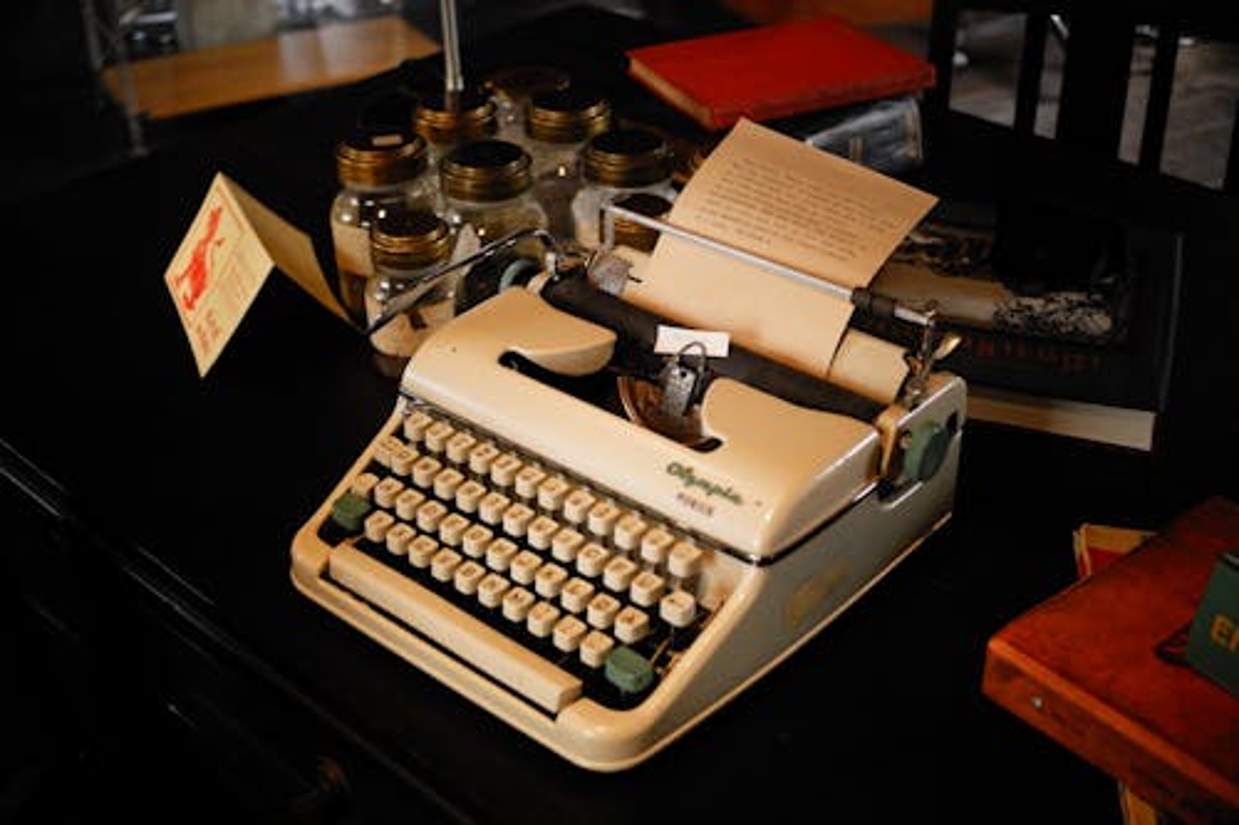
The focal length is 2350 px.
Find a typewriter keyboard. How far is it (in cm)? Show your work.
Location: (519, 563)
Opposite edges: (350, 484), (687, 642)
Size in the image = √((687 − 350)² + (642 − 484)²) = 372 px
True size ≈ 21.4 cm
Distance from the camera = focal length × true size ÷ size in the image = 2350 × 21.4 ÷ 372 = 135.2 cm
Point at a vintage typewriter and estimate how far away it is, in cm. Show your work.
Location: (620, 516)
Opposite edges: (293, 556), (952, 471)
Size in the image = √((952 − 293)² + (556 − 471)²) = 664 px
True size ≈ 38.4 cm
Distance from the camera = focal length × true size ÷ size in the image = 2350 × 38.4 ÷ 664 = 135.9 cm
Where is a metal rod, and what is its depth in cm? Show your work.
Location: (752, 258)
Opposite edges: (603, 209), (930, 320)
Size in the image = √((930 − 603)² + (320 − 209)²) = 345 px
True size ≈ 22.1 cm
Distance from the camera = focal length × true size ÷ size in the image = 2350 × 22.1 ÷ 345 = 150.5 cm
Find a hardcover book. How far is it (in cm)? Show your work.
Location: (1049, 315)
Opposite edges: (900, 246), (1168, 372)
Size in the image = √((1168 − 900)² + (372 − 246)²) = 296 px
True size ≈ 19.6 cm
Distance from the camera = focal length × true size ÷ size in the image = 2350 × 19.6 ÷ 296 = 155.6 cm
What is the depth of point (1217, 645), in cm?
127.1
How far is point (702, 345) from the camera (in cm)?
141.5
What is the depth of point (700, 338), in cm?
141.9
